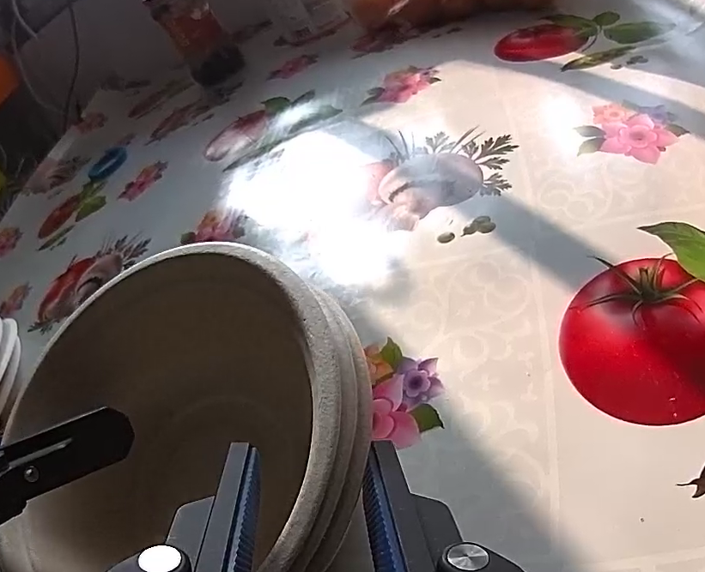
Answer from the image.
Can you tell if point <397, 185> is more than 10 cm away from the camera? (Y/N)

Y

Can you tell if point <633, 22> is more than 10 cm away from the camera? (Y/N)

Y

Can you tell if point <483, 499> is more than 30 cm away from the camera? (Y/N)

N

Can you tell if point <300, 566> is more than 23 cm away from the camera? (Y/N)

N

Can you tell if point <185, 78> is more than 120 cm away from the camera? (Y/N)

N

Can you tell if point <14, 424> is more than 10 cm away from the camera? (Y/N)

Y

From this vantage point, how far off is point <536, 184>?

22.7 cm

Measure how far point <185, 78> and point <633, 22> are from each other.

57.8 cm

